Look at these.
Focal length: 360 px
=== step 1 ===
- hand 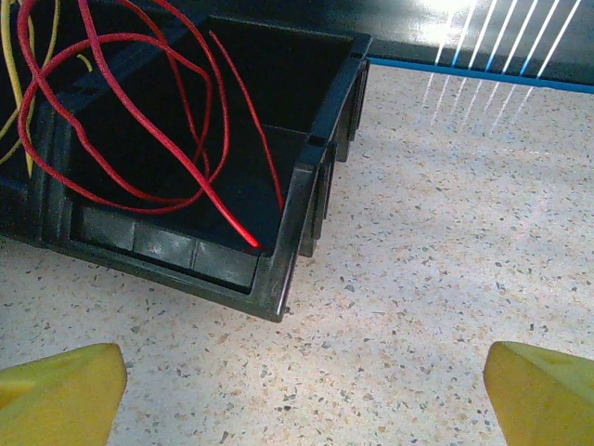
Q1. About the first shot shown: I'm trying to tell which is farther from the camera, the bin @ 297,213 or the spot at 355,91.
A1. the spot at 355,91

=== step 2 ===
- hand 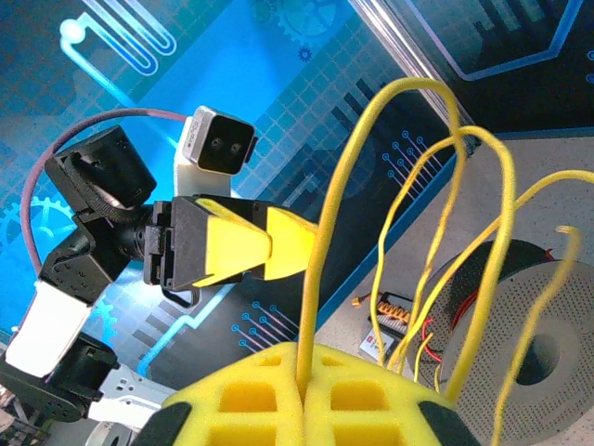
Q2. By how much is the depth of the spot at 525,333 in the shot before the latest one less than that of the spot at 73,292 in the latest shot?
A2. 15 centimeters

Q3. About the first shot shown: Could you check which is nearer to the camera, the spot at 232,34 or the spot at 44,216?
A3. the spot at 44,216

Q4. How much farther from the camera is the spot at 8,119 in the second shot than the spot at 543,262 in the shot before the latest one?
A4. 44 centimeters

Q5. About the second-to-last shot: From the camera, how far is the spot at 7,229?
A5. 18 centimeters

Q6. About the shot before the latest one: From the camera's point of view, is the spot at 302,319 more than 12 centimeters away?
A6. yep

